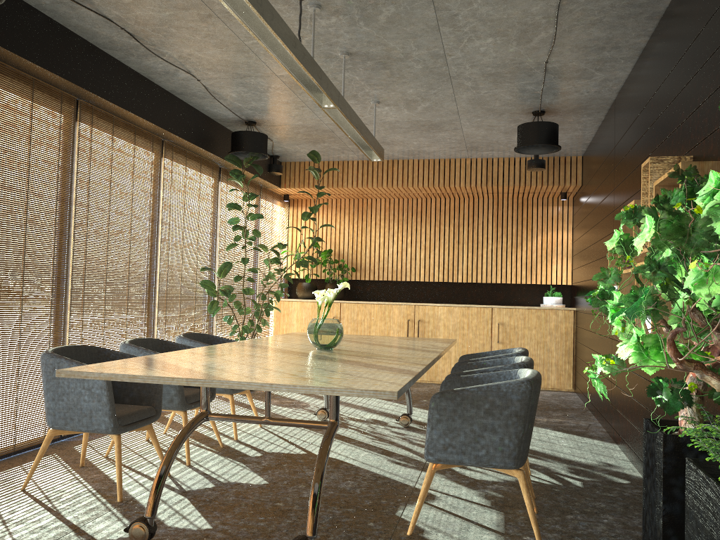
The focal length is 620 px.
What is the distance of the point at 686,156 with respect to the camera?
149 inches

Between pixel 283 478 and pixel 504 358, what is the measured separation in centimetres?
193

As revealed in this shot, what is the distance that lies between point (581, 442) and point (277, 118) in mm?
4986

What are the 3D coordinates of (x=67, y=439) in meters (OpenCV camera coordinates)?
(-2.61, 1.52, 5.57)

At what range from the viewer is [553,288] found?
34.0 feet

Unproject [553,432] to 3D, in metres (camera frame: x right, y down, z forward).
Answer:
(2.02, 1.69, 6.51)

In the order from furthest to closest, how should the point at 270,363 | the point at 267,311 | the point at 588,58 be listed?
the point at 267,311 → the point at 588,58 → the point at 270,363

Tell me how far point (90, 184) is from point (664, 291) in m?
5.40

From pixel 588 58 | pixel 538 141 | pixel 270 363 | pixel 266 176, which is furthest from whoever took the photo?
pixel 266 176

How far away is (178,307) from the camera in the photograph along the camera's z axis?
7469 millimetres

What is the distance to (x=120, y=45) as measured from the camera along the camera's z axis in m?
5.47

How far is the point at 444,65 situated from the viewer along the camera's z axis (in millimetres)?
5722

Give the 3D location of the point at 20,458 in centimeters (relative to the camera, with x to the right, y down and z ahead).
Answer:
(-269, 149, 494)

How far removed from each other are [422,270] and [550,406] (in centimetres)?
343

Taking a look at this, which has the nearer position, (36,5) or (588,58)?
(36,5)

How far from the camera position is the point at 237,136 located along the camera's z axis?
7.62 metres

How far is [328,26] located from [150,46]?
5.46ft

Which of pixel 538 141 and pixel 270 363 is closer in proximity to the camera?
pixel 270 363

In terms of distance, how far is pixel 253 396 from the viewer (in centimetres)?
821

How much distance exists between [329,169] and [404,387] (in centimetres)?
568

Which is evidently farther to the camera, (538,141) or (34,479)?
(538,141)

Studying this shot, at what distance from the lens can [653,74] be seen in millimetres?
4832

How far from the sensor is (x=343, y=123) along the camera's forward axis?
5.53 m
